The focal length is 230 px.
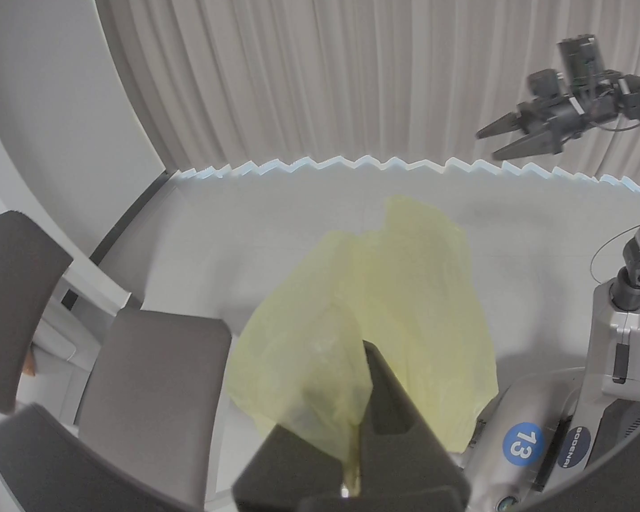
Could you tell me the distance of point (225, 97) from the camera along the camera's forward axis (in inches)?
48.13

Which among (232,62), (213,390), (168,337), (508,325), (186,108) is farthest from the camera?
(186,108)

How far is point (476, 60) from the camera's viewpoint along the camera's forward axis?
0.720 meters

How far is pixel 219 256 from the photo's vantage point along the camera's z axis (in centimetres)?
115.5

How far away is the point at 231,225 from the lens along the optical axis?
1.290m

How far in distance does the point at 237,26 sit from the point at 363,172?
45.38 inches

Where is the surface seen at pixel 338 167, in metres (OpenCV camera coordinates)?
(0.115, -0.573, 1.443)

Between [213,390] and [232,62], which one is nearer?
[213,390]

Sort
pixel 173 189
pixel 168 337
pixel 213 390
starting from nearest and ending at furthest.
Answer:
pixel 213 390
pixel 168 337
pixel 173 189

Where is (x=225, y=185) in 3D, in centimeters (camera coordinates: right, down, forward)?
(-69.4, -49.2, 157.3)

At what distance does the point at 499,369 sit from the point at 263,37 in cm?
180.5

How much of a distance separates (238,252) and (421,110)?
1.230 meters

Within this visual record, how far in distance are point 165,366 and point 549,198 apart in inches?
71.40

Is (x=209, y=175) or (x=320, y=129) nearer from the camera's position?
(x=320, y=129)

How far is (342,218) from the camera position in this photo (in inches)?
45.43

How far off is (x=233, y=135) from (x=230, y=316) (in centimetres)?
120.1

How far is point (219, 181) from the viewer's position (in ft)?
5.320

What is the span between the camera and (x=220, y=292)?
102.0cm

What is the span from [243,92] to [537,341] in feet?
6.247

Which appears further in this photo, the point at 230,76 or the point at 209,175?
the point at 209,175

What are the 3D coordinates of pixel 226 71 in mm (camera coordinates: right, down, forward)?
(-581, -1052, 1057)

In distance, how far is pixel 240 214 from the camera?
133.1 cm

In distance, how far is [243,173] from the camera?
5.341 ft
